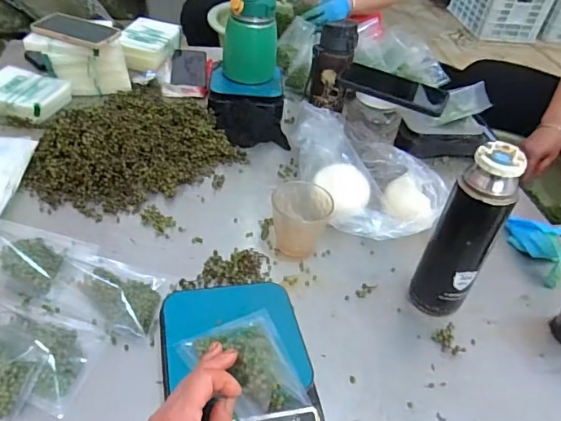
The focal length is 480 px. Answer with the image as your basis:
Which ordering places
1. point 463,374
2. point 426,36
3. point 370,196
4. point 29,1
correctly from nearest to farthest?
point 463,374 < point 370,196 < point 29,1 < point 426,36

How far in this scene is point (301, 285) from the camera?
651mm

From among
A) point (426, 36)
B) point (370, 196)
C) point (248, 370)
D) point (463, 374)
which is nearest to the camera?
point (248, 370)

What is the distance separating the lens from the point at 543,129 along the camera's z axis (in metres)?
1.114

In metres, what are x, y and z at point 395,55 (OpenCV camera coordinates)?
(0.242, -0.328, 1.028)

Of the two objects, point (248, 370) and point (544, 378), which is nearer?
point (248, 370)

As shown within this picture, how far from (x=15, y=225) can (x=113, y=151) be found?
18.4 centimetres

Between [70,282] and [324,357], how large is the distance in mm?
327

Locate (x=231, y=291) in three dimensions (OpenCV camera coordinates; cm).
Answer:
(-5.8, 9.5, 55.9)

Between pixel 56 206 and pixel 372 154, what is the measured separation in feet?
1.620

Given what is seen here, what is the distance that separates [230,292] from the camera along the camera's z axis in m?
0.559

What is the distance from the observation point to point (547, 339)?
0.630 meters

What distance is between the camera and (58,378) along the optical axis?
49.2 cm

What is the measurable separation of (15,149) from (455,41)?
241.1 centimetres

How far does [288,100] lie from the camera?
1021 mm

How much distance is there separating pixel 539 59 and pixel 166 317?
2583mm

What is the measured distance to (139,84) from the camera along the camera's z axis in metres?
0.992

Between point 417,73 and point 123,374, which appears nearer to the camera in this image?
point 123,374

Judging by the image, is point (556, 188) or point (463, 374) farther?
point (556, 188)

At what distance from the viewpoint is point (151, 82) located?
1.000 meters

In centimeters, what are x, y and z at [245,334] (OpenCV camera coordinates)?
(-3.5, 12.4, 47.7)

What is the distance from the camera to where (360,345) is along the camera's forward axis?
0.589 metres

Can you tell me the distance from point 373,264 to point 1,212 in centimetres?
53.6
